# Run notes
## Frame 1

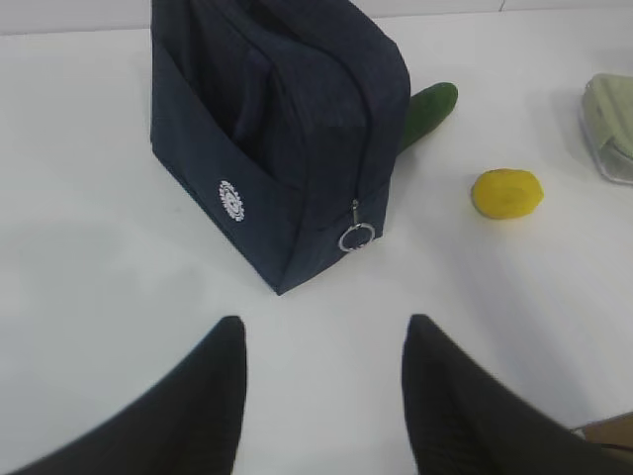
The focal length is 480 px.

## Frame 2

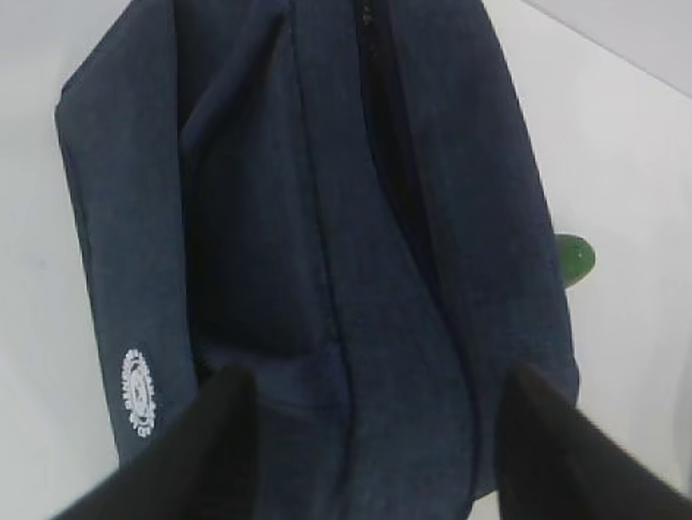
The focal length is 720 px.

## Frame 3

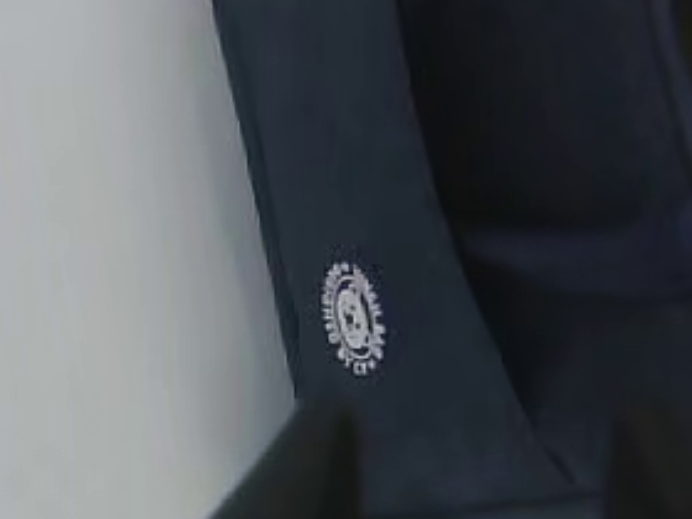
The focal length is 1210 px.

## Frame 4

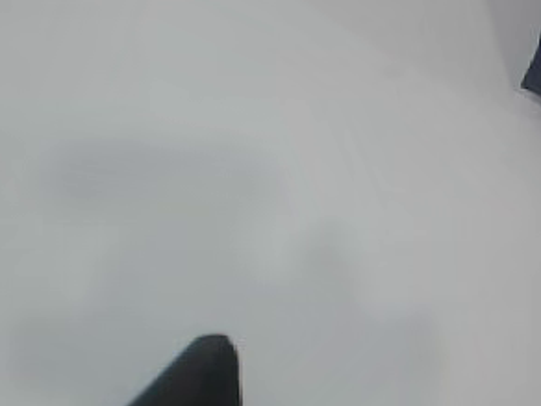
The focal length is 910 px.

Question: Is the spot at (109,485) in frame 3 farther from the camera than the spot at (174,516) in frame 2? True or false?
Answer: true

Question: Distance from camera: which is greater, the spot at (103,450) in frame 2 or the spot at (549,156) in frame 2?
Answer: spot at (549,156) in frame 2

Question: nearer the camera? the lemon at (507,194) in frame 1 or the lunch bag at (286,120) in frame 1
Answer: lunch bag

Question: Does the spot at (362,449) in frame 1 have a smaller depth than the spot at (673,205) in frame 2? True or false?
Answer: true

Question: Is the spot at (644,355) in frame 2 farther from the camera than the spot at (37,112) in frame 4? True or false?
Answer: true

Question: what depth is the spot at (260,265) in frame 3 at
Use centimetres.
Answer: 35.0

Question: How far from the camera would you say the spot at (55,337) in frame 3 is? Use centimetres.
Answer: 32.1

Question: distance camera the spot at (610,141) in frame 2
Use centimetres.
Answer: 48.7

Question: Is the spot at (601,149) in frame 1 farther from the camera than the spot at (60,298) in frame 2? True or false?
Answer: true

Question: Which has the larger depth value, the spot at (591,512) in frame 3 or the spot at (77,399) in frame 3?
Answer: spot at (77,399) in frame 3

